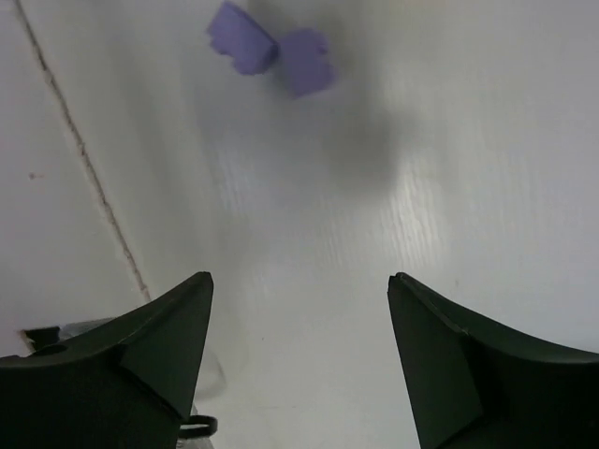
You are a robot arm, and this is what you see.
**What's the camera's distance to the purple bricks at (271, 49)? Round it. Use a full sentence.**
The depth of the purple bricks at (271, 49) is 19 cm.

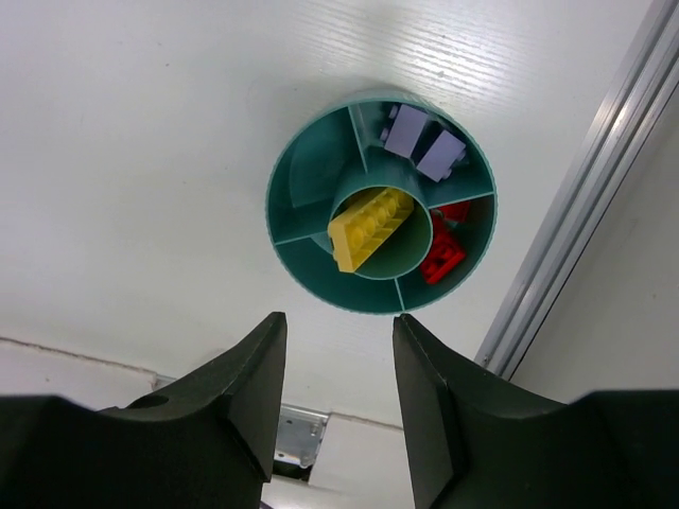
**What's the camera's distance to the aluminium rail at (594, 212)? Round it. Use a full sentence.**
The depth of the aluminium rail at (594, 212) is 39 cm.

